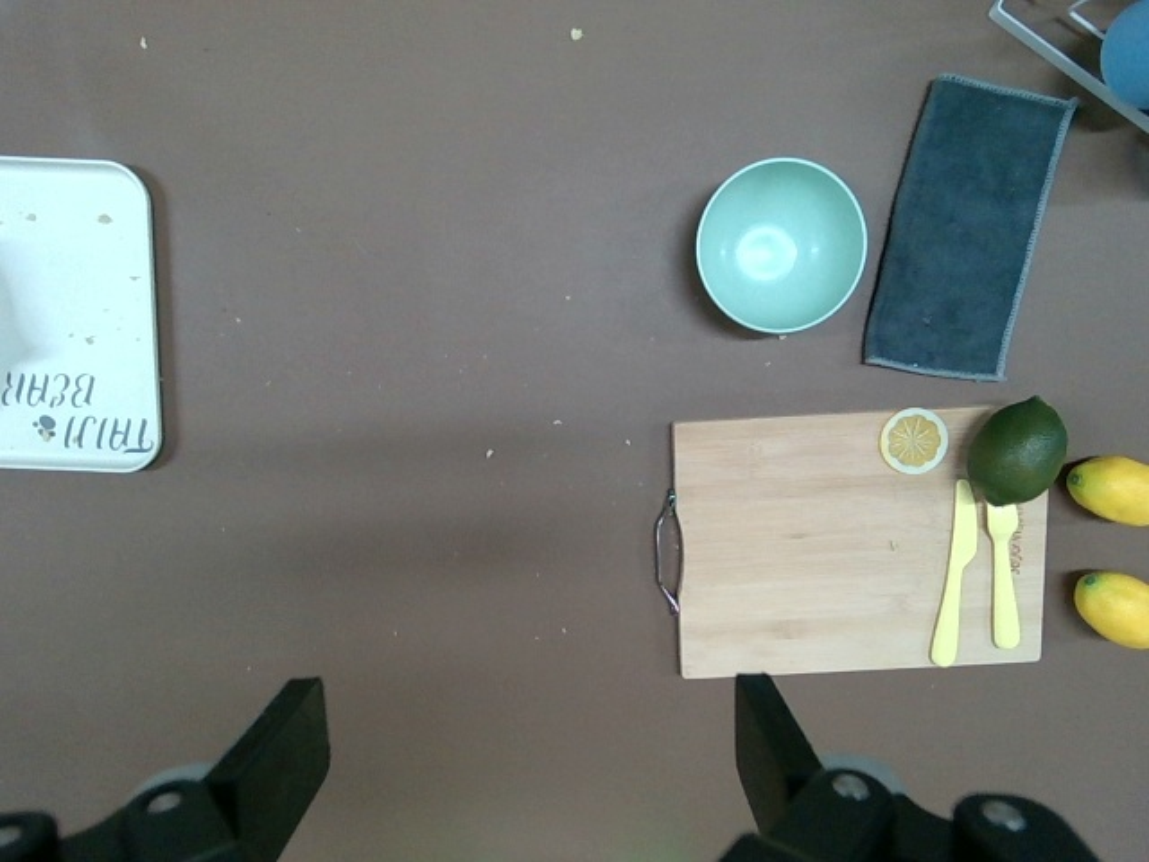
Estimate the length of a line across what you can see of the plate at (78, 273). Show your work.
Real span ≈ 26.7 cm
Edges: (80, 160), (80, 469)
Span in pixels = 469 − 160 = 309 px
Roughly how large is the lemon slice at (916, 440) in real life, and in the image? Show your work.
Real span ≈ 5.8 cm
Edges: (880, 440), (947, 440)
Span in pixels = 947 − 880 = 67 px
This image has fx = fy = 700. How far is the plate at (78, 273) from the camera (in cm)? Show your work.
Depth = focal length × real span ÷ span in pixels = 700 × 26.7 ÷ 309 = 60.5 cm
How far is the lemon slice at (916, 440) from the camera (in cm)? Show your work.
Depth = focal length × real span ÷ span in pixels = 700 × 5.8 ÷ 67 = 60.6 cm
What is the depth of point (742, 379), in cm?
60.5
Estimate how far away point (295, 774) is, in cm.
13.2
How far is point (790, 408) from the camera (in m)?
0.608
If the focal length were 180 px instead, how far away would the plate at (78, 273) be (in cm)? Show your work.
Depth = focal length × real span ÷ span in pixels = 180 × 26.7 ÷ 309 = 15.6 cm
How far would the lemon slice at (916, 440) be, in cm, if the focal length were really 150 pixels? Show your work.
Depth = focal length × real span ÷ span in pixels = 150 × 5.8 ÷ 67 = 13.0 cm
